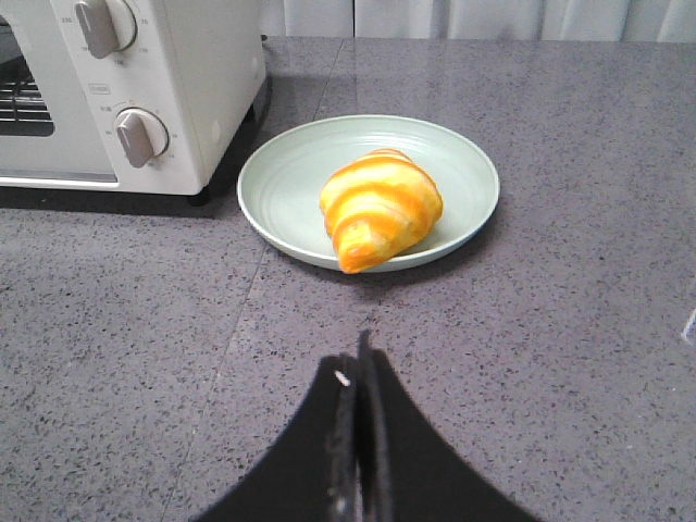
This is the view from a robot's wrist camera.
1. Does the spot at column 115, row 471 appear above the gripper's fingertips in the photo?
No.
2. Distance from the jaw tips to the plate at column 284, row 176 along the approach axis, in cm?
Approx. 33.8 centimetres.
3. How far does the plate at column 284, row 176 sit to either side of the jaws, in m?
Left: 0.056 metres.
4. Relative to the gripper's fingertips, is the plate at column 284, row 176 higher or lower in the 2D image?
Higher.
